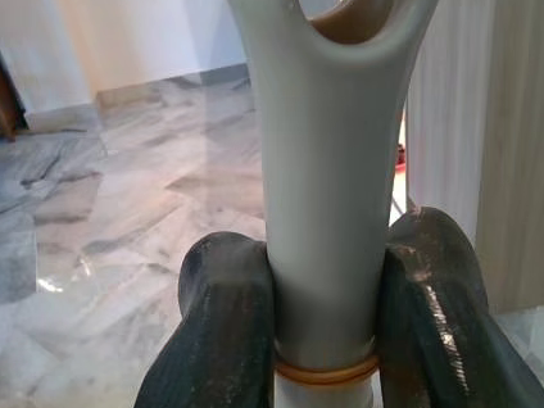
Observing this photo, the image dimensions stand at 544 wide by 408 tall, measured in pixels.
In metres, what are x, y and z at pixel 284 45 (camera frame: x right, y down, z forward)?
(0.002, -0.019, 0.065)

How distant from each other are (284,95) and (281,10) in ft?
0.034

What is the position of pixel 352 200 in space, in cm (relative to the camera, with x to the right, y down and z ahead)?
(1.2, 0.0, 7.7)

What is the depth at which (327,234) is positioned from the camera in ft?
0.258

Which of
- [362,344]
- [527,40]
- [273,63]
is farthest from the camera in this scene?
[527,40]

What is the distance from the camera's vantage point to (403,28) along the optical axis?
67 mm

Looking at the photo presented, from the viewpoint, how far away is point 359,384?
9.8 cm

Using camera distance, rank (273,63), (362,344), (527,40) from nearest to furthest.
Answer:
1. (273,63)
2. (362,344)
3. (527,40)

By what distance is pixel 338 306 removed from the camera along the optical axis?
0.279ft

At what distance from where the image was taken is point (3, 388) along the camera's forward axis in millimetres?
1252

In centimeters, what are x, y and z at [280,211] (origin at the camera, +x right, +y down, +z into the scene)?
(0.1, 0.1, 8.0)

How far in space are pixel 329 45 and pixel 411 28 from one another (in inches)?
0.46

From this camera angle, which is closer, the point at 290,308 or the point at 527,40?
the point at 290,308

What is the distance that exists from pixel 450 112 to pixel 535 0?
264 mm

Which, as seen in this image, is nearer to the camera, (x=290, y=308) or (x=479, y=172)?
(x=290, y=308)

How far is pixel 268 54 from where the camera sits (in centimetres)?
6.7

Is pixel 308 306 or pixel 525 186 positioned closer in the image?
pixel 308 306

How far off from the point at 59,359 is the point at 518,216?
1120 millimetres

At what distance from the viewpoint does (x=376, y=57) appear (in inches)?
2.61

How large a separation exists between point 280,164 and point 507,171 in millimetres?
995

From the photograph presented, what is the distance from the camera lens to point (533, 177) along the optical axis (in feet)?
3.209

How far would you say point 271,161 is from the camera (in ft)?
0.255
